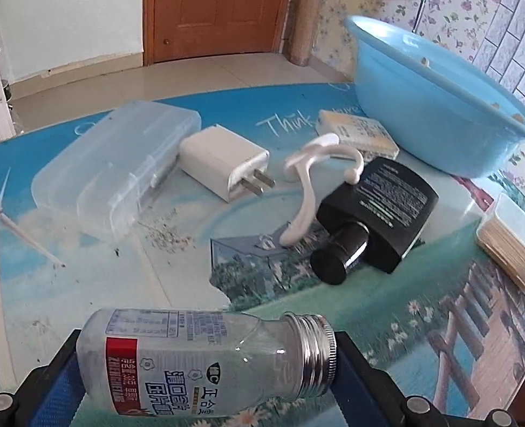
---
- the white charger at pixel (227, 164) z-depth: 19.2 cm.
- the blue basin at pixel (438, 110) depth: 24.1 cm.
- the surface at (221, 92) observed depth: 31.6 cm.
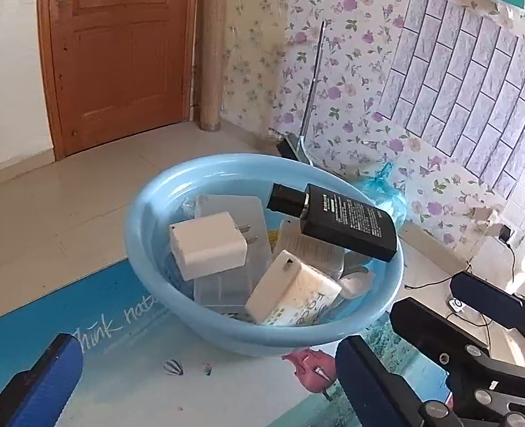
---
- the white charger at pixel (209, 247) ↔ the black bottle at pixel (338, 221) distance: 11.5 cm.
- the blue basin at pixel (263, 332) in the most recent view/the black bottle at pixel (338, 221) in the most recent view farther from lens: The black bottle.
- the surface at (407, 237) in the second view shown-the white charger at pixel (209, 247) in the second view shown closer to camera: The white charger at pixel (209, 247) in the second view shown.
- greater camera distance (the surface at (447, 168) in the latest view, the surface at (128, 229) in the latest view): The surface at (447, 168) in the latest view.
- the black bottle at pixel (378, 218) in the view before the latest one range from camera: 18.7 cm.
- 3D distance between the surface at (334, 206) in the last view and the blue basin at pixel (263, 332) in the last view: 13.5 cm.
